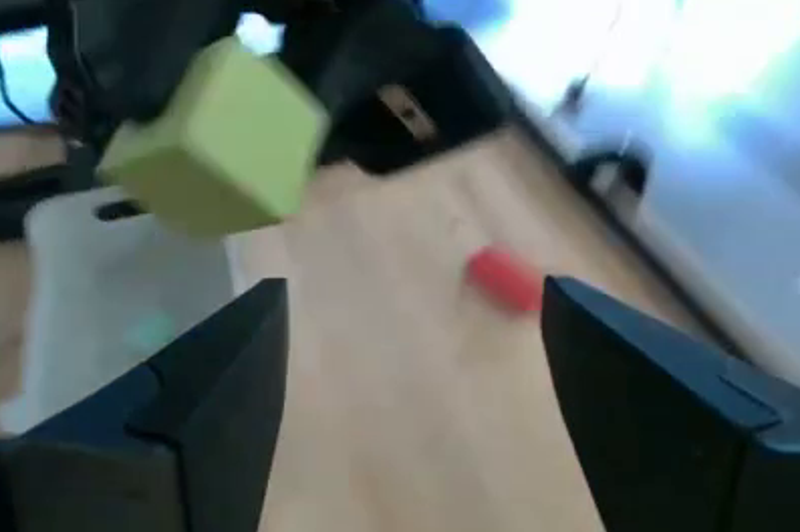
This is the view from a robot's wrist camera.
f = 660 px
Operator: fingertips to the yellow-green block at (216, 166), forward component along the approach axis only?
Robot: 2.4 cm
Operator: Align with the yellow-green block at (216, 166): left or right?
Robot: left
